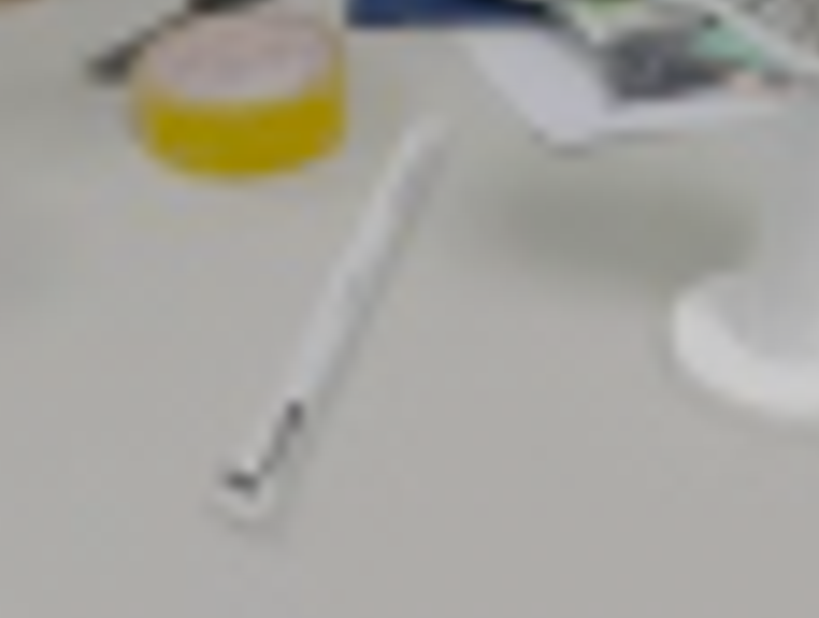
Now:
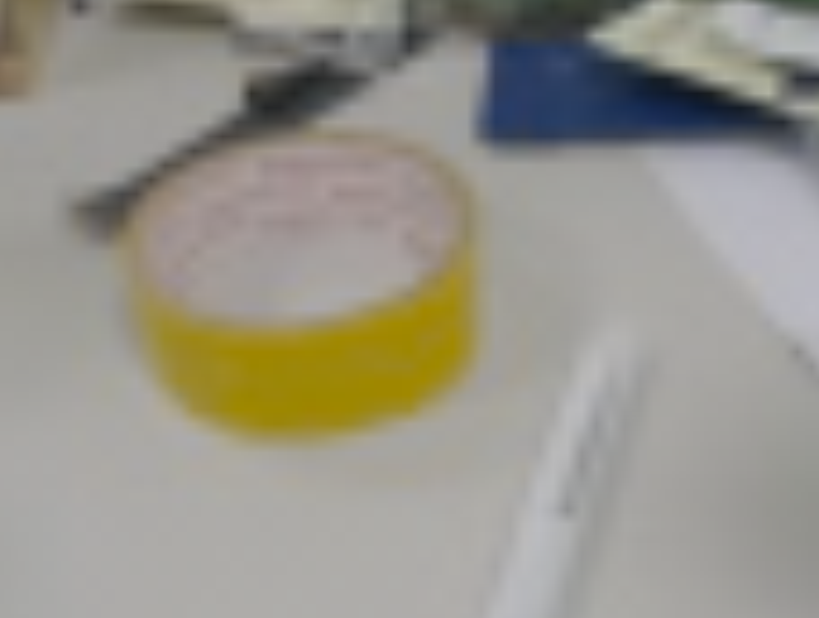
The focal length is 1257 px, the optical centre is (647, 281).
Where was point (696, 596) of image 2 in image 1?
[467, 249]
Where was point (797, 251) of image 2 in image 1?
[547, 84]
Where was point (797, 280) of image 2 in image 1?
[544, 101]
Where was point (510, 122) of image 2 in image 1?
[367, 12]
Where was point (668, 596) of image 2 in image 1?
[451, 249]
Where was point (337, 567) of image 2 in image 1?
[264, 238]
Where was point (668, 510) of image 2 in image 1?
[454, 211]
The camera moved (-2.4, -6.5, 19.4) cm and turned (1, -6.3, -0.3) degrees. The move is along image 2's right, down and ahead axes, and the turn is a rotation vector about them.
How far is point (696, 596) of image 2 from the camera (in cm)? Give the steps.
Match in image 1: (467, 249)
Lens distortion: small
Corrected for the turn = (467, 249) rotated by (-1, 6.3, 0.3) degrees = (607, 271)
Parallax in y = 271 - 596 = -325 px
Pixels from centre = 271 - 281 = -10 px
Depth = (focal length * move down - pixels from centre * move ahead) / parallax = (1257 * (-6.5) - (-10) * 19.4) / (-325) = (-8170.5 - (-194)) / (-325) = -7976.5 / (-325) = 24.5 cm
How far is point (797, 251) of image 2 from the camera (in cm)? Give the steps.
Match in image 1: (547, 84)
Lens distortion: small
Corrected for the turn = (547, 84) rotated by (-1, 6.3, 0.3) degrees = (686, 107)
Parallax in y = 107 - 251 = -144 px
Pixels from centre = 107 - 281 = -174 px
Depth = (focal length * move down - pixels from centre * move ahead) / parallax = (1257 * (-6.5) - (-174) * 19.4) / (-144) = (-8170.5 - (-3375.6)) / (-144) = -4794.9 / (-144) = 33.3 cm
